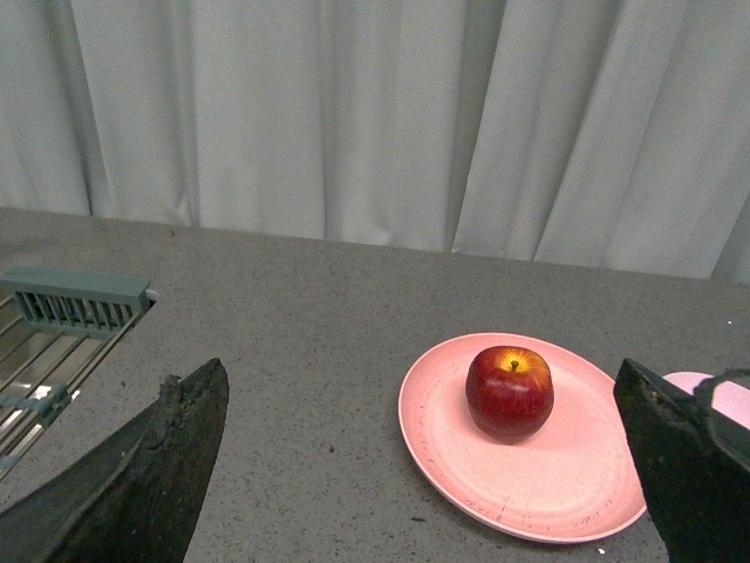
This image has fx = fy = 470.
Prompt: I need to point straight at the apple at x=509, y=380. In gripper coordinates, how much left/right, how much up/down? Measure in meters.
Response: 0.104 m right / 0.198 m down

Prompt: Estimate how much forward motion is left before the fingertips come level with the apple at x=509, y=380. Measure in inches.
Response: 8.8 in

